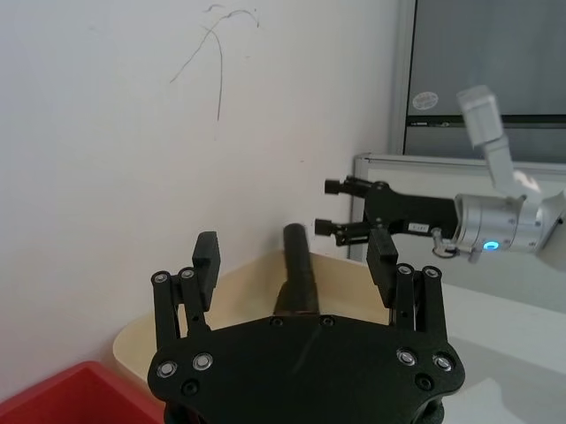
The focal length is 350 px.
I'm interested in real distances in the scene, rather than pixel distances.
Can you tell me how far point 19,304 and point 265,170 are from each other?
390 mm

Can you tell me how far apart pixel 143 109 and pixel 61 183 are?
11.7 centimetres

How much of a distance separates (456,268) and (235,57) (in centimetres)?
62.5

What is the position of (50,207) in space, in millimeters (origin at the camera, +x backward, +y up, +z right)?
(-308, 5, -207)

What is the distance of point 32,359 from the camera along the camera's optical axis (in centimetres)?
30.7

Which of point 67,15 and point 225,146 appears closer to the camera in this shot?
point 67,15

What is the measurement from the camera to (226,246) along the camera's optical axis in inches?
20.99

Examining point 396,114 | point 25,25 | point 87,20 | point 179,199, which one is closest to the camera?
point 25,25

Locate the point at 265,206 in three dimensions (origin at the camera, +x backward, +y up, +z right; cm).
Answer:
(-61.0, 1.2, -2.9)

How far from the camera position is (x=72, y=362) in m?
0.340

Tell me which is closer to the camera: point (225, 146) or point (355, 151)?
point (225, 146)

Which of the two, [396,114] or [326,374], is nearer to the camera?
[326,374]

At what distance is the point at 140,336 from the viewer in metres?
0.401

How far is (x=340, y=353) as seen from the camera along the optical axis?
120 millimetres

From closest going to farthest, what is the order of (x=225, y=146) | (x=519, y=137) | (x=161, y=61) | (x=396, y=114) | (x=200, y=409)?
(x=200, y=409) → (x=161, y=61) → (x=225, y=146) → (x=519, y=137) → (x=396, y=114)

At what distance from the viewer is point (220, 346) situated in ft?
0.416

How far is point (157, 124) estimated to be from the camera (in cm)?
39.6

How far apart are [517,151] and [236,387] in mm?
1019

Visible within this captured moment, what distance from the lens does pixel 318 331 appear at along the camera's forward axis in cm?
13.0

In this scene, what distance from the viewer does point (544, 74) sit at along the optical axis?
0.836 meters

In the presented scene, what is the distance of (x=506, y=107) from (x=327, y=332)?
98.5 cm

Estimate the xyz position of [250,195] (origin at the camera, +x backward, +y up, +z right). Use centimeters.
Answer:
(-57.2, 2.8, -5.2)

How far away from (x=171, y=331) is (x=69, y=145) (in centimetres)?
25.2
